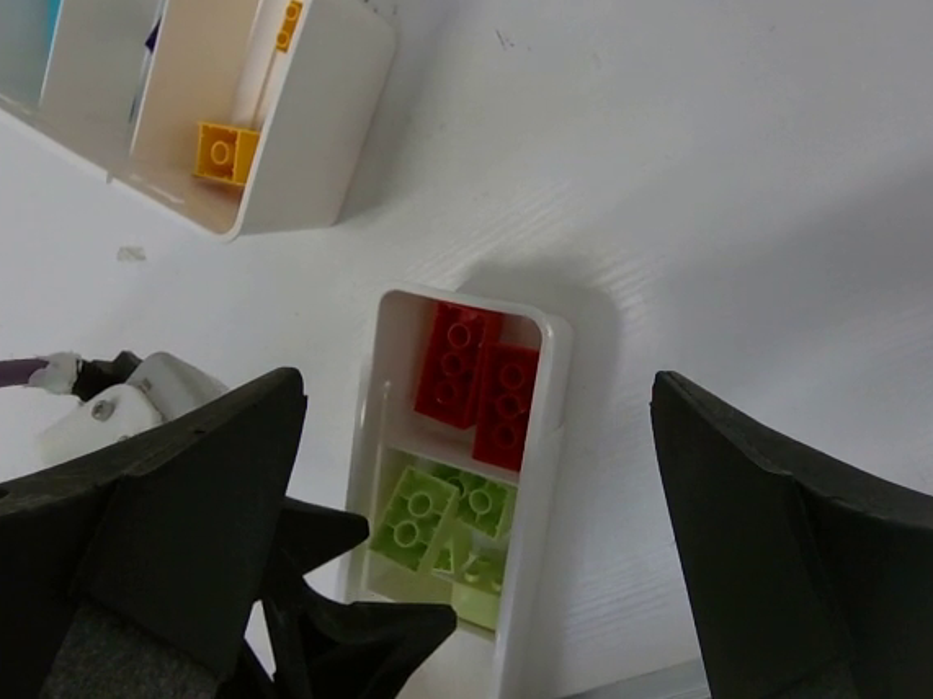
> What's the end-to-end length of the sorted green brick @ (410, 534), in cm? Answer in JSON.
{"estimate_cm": 5.1}
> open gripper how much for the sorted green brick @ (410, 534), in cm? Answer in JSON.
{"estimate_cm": 3.6}
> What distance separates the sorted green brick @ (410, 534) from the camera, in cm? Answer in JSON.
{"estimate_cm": 35.1}
